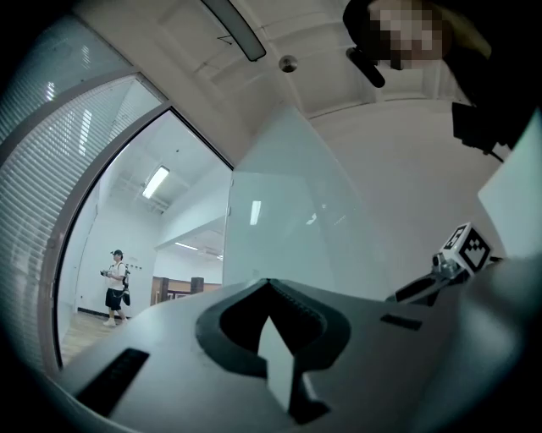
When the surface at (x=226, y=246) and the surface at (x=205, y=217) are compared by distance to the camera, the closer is the surface at (x=226, y=246).
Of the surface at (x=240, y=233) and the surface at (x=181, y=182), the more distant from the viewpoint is the surface at (x=181, y=182).
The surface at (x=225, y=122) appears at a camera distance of five feet.
